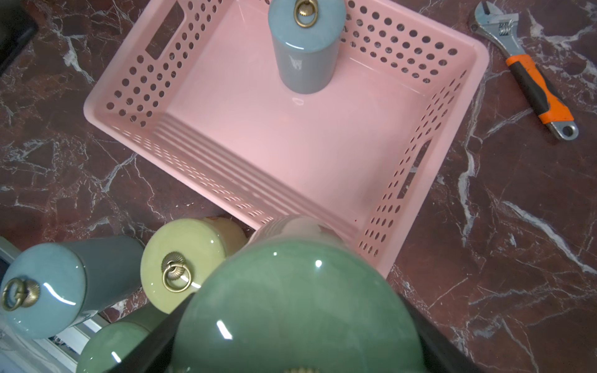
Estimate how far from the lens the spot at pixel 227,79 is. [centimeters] 30.1 cm
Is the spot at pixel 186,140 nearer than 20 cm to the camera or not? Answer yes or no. No
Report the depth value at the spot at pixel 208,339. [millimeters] 62 mm
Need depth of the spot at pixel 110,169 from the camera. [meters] 0.297 m
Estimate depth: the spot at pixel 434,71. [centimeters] 25.3 cm
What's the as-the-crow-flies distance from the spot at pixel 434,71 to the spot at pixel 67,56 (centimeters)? 52.8 cm
